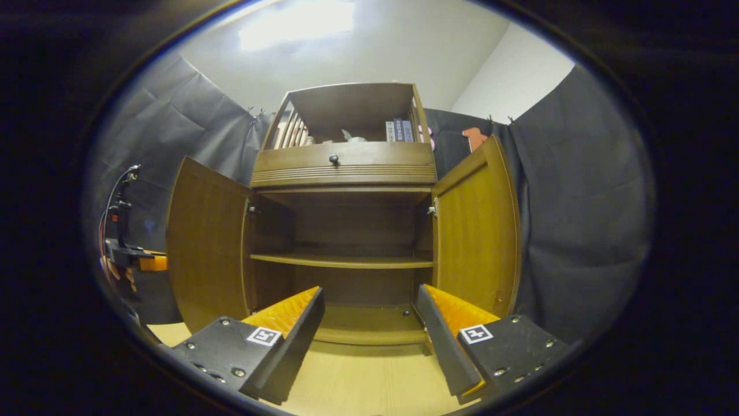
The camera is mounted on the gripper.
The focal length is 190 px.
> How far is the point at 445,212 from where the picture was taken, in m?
Depth: 0.391m.
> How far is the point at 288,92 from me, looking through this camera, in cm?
59.3cm, roughly.
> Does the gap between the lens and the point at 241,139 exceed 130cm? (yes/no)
No
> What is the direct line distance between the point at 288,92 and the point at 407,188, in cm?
About 70.8cm.
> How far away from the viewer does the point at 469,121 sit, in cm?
Maybe 95.6cm.
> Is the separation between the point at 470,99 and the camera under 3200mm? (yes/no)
Yes
